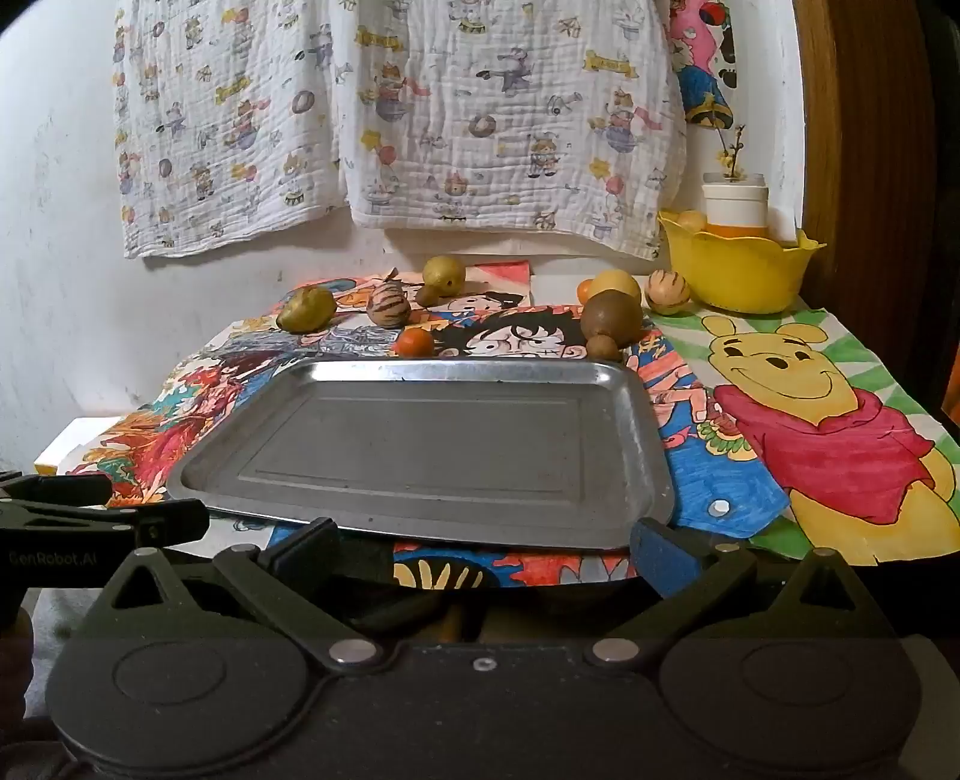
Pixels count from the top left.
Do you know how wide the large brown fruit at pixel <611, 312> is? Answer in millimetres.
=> 57 mm
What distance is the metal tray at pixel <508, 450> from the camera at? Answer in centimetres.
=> 28.4 cm
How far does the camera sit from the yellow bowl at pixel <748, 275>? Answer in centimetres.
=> 41.3 cm
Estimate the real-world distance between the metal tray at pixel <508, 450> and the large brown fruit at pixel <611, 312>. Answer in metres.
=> 0.182 m
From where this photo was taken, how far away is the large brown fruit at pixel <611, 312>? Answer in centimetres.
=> 38.6 cm
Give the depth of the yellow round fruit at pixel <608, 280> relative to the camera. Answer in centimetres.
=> 43.9 cm
